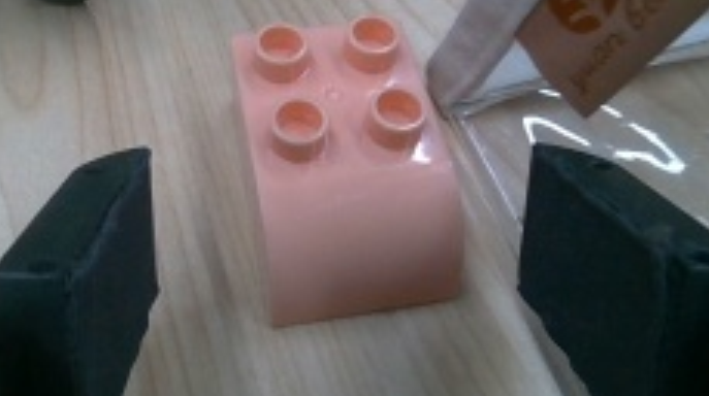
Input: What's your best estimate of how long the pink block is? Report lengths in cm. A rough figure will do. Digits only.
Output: 5
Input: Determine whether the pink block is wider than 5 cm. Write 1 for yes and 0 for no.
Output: 0
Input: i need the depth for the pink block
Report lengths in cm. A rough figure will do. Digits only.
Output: 10
